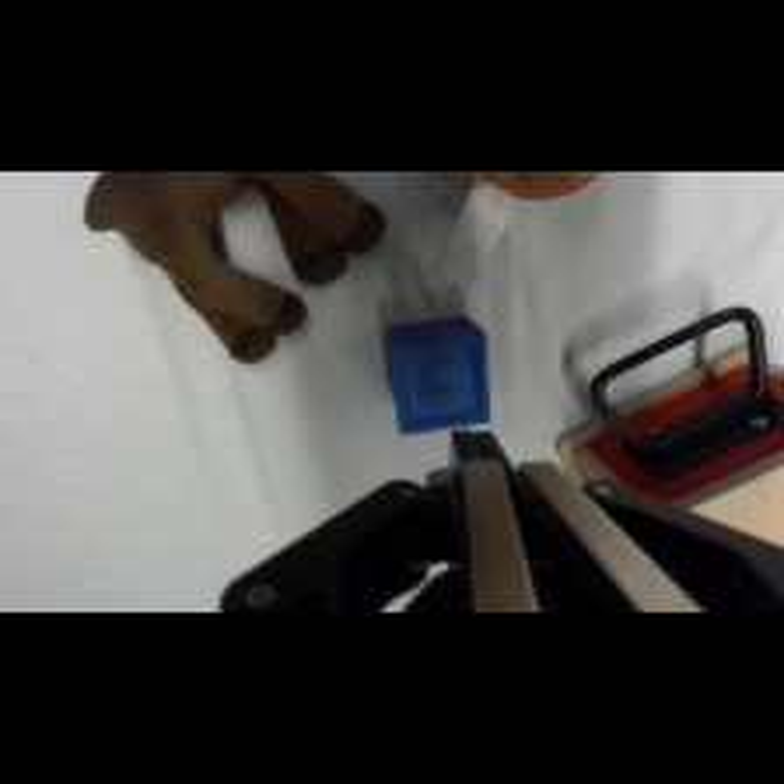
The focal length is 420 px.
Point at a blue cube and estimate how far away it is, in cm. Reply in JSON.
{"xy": [435, 376], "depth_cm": 24.8}
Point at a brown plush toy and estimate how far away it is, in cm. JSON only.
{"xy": [190, 243], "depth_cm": 22.0}
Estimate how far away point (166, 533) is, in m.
0.329
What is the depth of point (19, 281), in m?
0.262
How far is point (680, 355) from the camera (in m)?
0.304
